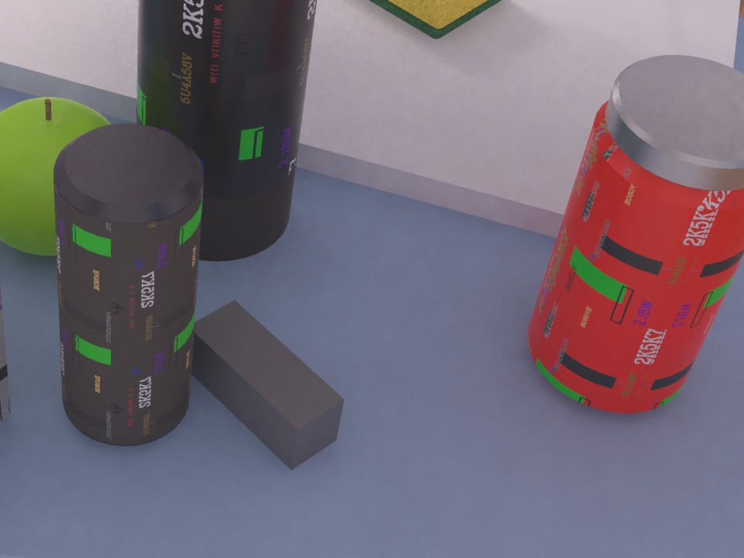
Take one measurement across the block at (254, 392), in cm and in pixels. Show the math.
Actual size ≈ 3.6 cm
Opposite edges: (234, 414), (292, 352)
Apparent size = sqrt((292 - 234)^2 + (414 - 352)^2) = 85 px
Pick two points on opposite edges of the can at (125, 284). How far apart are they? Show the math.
Actual size ≈ 5.1 cm
Opposite edges: (58, 284), (196, 284)
Apparent size = 196 - 58 = 138 px
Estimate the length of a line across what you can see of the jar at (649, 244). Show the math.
Actual size ≈ 15.9 cm
Opposite edges: (598, 408), (709, 59)
Apparent size = sqrt((709 - 598)^2 + (408 - 59)^2) = 366 px
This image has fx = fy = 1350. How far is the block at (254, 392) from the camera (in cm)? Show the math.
Distance from the camera = focal length * actual size / apparent size = 1350 * 3.6 / 85 = 57.2 cm
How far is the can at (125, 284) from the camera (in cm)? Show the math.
Distance from the camera = focal length * actual size / apparent size = 1350 * 5.1 / 138 = 49.9 cm
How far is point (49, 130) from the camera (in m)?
0.591
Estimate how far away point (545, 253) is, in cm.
67.9
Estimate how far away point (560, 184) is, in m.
0.693
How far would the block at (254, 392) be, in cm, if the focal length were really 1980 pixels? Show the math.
Distance from the camera = focal length * actual size / apparent size = 1980 * 3.6 / 85 = 83.9 cm
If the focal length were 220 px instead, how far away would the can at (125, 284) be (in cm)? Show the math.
Distance from the camera = focal length * actual size / apparent size = 220 * 5.1 / 138 = 8.1 cm
